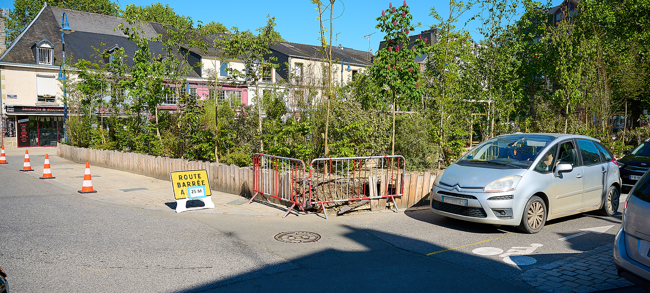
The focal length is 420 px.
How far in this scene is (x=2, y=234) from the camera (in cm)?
667

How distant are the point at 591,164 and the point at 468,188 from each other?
2.89 m

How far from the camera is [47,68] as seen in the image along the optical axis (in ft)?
108

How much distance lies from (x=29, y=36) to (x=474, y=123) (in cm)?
3661

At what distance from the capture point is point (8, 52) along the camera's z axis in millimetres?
32062

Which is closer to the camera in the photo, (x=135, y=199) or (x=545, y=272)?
(x=545, y=272)

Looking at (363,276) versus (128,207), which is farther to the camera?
(128,207)

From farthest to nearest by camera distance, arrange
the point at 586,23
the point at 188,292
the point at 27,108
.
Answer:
the point at 27,108, the point at 586,23, the point at 188,292

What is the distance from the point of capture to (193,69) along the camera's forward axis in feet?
129

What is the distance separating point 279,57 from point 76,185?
30.7 metres

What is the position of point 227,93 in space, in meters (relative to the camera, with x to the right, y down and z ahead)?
(-8.85, -4.85, 38.72)

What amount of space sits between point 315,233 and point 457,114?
8713 mm

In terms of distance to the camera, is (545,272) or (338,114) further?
(338,114)

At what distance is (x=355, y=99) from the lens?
559 inches

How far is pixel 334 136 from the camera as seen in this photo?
40.5 feet

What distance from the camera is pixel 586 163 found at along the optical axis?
313 inches

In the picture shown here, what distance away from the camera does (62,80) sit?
26.8 m

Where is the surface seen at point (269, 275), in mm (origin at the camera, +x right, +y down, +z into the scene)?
(-654, 1515, 4977)

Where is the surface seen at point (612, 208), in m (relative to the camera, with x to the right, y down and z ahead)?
(5.74, 1.23, 8.48)

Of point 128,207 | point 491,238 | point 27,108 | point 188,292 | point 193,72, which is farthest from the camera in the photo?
point 193,72

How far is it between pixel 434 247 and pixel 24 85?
36.3 meters

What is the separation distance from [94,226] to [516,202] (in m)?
7.13

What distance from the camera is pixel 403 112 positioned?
1367cm
